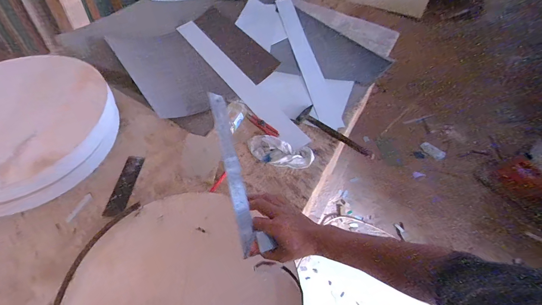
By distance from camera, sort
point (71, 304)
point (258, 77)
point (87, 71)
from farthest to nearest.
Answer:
point (258, 77)
point (87, 71)
point (71, 304)

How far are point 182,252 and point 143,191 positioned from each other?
0.25m

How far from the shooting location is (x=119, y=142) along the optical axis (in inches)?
34.40

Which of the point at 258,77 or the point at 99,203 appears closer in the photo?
the point at 99,203

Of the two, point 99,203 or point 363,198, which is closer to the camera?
point 99,203

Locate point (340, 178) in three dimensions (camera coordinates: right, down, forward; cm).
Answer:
(39.9, 15.2, 159.5)

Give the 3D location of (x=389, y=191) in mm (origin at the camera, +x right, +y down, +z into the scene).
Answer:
(639, 213, 1497)

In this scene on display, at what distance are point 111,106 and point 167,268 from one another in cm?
51.1

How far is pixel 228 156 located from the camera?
1.631 ft

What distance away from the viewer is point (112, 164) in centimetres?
82.0

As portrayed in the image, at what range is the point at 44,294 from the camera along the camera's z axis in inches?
24.97

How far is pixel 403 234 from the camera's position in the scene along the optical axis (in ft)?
5.02

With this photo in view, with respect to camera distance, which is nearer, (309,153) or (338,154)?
(309,153)

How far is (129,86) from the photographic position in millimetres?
967

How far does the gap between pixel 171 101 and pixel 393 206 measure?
4.122 ft

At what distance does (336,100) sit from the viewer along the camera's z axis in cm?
102.7

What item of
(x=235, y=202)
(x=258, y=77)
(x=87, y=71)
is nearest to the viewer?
(x=235, y=202)

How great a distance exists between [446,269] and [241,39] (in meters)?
1.07

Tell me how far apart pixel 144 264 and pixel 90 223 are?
9.09 inches

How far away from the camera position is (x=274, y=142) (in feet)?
2.79

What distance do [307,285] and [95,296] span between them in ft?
3.28

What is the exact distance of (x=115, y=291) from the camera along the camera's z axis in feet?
1.91

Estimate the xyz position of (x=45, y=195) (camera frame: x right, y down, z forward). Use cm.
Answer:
(-57.8, 11.1, 71.1)
